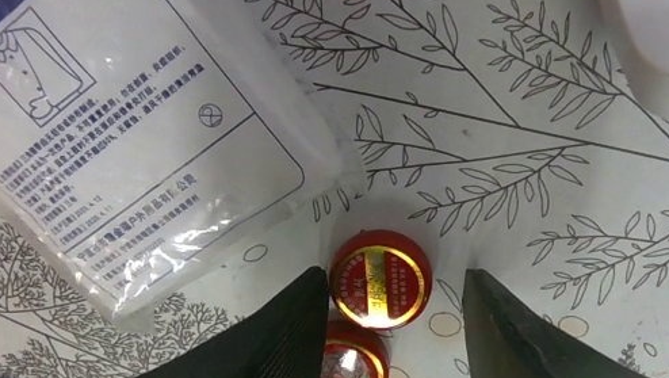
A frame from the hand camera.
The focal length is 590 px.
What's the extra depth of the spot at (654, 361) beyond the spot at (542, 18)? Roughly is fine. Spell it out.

Twenty-four millimetres

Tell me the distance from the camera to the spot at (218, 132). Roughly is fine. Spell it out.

One hundred twenty millimetres

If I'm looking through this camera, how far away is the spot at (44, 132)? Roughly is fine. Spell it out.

One hundred twenty-four millimetres

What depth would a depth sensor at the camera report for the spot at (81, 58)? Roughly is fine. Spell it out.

One hundred seventeen millimetres

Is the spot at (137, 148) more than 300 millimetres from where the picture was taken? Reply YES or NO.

NO

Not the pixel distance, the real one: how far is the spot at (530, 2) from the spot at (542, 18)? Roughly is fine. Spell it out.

Four millimetres

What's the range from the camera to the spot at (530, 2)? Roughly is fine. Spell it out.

One hundred twenty-two millimetres

